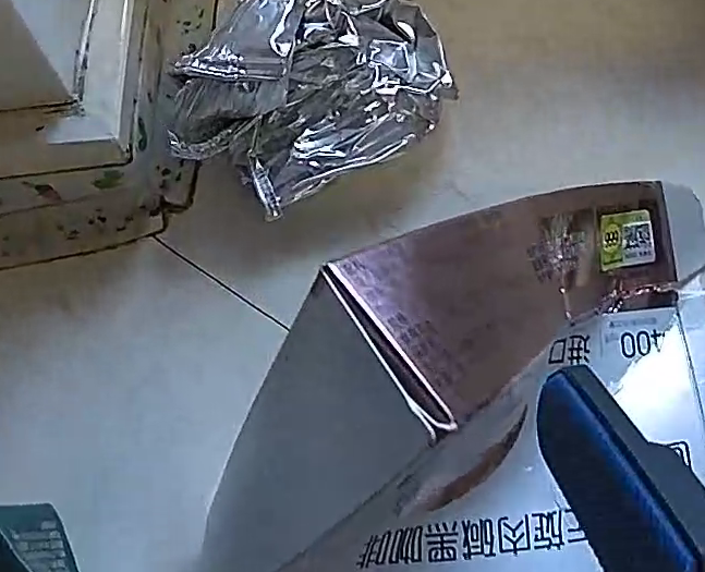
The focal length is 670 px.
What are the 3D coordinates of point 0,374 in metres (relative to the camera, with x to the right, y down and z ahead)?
(-0.108, 0.031, 0.189)

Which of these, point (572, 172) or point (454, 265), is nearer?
point (454, 265)

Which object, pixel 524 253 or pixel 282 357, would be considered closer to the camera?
pixel 282 357

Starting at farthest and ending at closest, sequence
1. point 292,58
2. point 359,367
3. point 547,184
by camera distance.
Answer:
point 547,184, point 292,58, point 359,367

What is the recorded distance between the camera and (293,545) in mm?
123

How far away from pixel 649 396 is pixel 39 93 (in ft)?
0.64

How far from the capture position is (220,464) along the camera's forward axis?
183mm

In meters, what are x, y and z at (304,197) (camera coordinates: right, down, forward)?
(-0.015, -0.027, 0.207)

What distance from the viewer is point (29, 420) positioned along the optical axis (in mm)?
185

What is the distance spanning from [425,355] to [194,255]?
114 mm

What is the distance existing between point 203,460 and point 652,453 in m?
0.13

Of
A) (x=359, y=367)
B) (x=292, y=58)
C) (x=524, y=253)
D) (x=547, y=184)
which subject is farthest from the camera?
(x=547, y=184)

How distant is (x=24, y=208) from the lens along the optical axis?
19.7cm

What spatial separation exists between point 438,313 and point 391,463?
0.03 metres

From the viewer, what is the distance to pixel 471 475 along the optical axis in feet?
0.57

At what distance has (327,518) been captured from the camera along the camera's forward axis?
4.58 inches

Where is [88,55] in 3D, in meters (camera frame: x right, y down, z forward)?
(-0.076, -0.066, 0.175)

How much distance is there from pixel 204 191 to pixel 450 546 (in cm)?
13.0

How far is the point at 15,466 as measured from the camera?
7.11 inches

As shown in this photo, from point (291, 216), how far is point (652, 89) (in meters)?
0.14

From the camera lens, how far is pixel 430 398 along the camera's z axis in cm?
10.2

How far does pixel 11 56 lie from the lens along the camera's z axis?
0.488 feet

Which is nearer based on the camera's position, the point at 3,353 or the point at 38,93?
the point at 38,93
